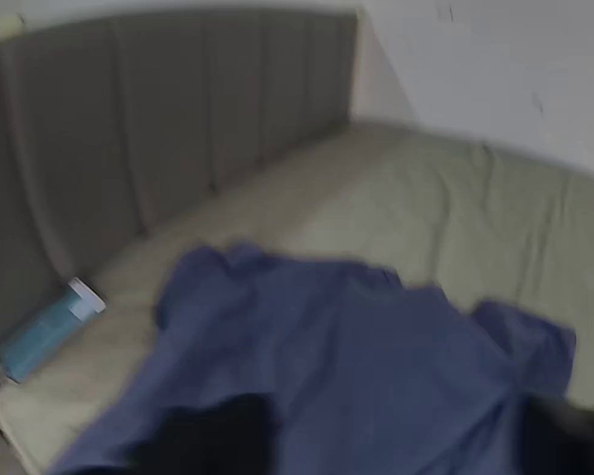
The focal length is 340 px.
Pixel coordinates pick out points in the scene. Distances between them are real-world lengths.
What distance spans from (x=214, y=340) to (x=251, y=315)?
52mm

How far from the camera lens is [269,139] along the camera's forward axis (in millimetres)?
746

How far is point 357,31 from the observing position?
0.932m

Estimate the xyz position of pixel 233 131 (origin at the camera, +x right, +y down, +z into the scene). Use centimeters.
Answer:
(-12.7, -19.9, 64.2)

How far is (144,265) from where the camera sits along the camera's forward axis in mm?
479

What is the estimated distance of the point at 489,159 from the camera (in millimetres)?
797

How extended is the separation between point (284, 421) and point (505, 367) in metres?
0.218

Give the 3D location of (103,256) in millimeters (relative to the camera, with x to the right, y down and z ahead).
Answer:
(-290, 25, 473)

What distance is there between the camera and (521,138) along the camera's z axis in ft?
2.840

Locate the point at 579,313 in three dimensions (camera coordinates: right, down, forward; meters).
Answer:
(0.363, 0.101, 0.336)

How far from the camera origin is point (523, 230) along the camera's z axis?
0.506m

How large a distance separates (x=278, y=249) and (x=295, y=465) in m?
0.303

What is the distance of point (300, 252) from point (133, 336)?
0.247 metres

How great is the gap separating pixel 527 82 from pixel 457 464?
3.301 ft

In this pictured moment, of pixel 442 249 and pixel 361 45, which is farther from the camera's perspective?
pixel 361 45

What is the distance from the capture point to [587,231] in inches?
19.72

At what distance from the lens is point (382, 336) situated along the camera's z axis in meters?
0.337

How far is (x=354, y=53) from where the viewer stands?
0.952 m

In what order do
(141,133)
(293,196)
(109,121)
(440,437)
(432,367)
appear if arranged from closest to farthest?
(440,437), (432,367), (109,121), (141,133), (293,196)

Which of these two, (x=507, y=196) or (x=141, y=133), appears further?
(x=507, y=196)

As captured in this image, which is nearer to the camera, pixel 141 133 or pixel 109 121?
pixel 109 121

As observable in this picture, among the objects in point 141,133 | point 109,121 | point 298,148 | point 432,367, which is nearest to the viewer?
point 432,367

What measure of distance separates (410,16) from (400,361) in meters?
1.005
